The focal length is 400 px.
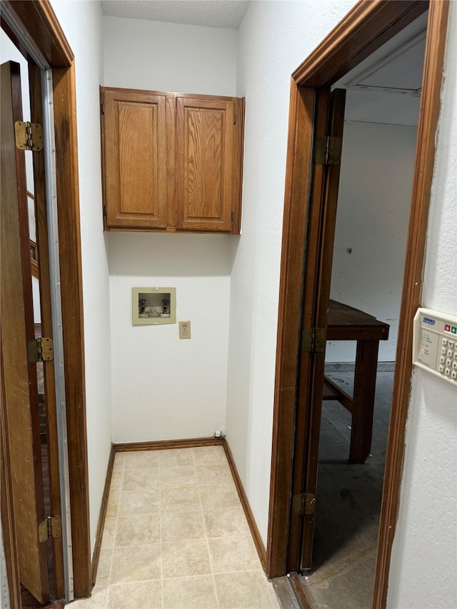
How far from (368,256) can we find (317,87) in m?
3.41

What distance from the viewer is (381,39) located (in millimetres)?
1127

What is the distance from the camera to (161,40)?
247 centimetres

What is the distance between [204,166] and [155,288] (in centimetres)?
86

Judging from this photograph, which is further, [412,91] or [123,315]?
[412,91]

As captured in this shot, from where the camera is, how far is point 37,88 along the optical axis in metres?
1.38

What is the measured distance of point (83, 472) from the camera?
1.65 meters

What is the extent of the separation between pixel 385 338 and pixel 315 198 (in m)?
1.36

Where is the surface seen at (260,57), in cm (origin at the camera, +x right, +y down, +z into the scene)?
(16, -122, 200)

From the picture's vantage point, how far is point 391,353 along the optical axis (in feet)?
16.1

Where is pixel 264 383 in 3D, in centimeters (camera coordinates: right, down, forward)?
(17, 38, 195)

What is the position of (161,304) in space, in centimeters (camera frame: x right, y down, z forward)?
(-46, 0, 278)

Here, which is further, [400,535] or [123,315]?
[123,315]

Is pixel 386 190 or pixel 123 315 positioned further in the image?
pixel 386 190

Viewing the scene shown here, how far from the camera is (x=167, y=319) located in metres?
2.80

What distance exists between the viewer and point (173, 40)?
248 centimetres

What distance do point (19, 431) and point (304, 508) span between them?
1.24 metres

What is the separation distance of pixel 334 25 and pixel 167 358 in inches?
85.6

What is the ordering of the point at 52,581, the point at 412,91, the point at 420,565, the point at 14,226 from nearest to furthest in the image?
the point at 420,565 < the point at 14,226 < the point at 52,581 < the point at 412,91

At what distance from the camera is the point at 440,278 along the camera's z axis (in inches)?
32.5

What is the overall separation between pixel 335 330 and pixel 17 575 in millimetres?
1927

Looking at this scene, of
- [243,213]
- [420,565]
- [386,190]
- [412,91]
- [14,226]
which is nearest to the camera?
[420,565]

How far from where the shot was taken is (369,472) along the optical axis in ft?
8.77
